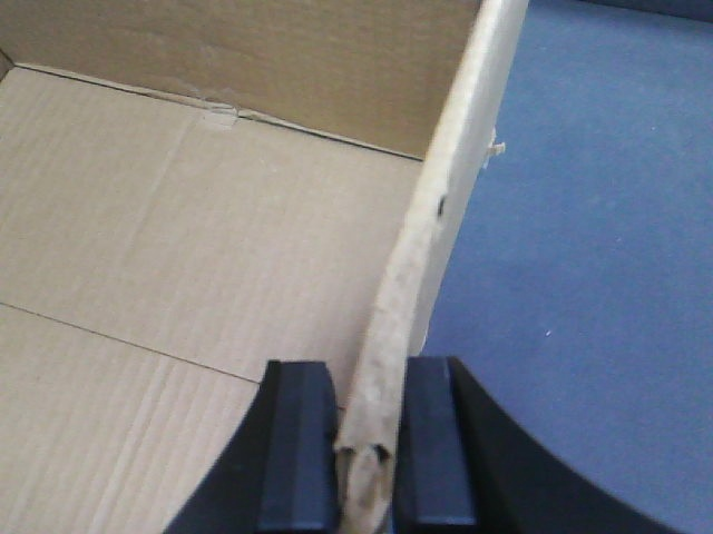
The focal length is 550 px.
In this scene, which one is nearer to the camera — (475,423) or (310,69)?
(475,423)

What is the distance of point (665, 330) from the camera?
0.518 m

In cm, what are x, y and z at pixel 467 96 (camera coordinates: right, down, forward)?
(2.5, -3.4, 12.2)

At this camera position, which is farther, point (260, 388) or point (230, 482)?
point (260, 388)

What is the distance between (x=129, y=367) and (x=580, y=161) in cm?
53.6

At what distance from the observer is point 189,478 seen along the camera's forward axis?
0.870 ft

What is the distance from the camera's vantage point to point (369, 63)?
0.272 metres

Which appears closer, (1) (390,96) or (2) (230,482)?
(2) (230,482)

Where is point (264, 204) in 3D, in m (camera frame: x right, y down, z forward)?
(-0.053, -0.026, 0.321)

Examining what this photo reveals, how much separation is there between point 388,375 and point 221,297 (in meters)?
0.219

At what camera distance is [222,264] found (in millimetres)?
307

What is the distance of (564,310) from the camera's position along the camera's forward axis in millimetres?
533

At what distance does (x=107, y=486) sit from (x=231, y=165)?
7.19 inches

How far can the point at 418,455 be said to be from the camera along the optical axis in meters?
0.083

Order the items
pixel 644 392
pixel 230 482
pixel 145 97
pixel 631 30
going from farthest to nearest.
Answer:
pixel 631 30 → pixel 644 392 → pixel 145 97 → pixel 230 482

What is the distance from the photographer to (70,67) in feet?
1.176

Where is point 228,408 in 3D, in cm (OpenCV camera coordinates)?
(-6.3, 8.1, 27.9)

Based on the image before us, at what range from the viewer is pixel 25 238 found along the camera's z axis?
324mm

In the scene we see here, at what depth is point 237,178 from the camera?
32.9cm

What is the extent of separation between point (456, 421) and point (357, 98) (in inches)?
9.30

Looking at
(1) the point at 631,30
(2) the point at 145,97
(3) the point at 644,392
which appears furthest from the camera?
(1) the point at 631,30

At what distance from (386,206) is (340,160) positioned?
3.9 centimetres

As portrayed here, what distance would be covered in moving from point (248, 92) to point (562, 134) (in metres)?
0.455
